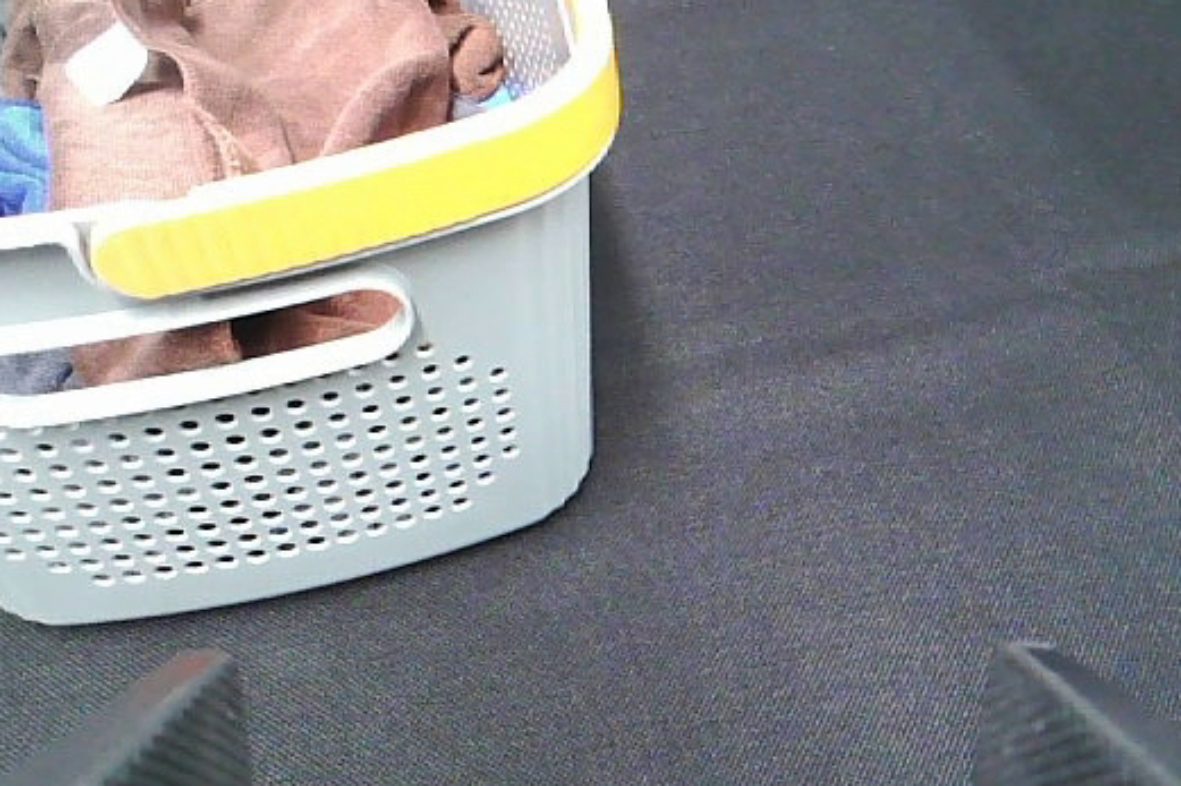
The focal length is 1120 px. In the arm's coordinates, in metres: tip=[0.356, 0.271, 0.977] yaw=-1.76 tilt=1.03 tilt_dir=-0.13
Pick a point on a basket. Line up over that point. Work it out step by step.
Basket: at (343, 460)
Spot straight below the gripper: below the picture
Offset right in the picture ≈ -0.098 m
Offset up in the picture ≈ 0.168 m
Picture right, in the arm's axes = (cos(yaw), sin(yaw)) = (cos(-1.76), sin(-1.76)) = (-0.188, -0.982)
Picture up, in the arm's axes = (-sin(yaw), cos(yaw)) = (0.982, -0.188)
Move = offset right * picture right + offset up * picture up = -0.098 * (-0.188, -0.982) + 0.168 * (0.982, -0.188) = (0.183, 0.065) m
Goal = tip + move = (0.356, 0.271) + (0.183, 0.065) = (0.539, 0.336) m
Length of the move = sqrt(0.183^2 + 0.065^2) = 0.194 m
Already lined up (within 0.02 m)? 0.194 >= 0.02, so no
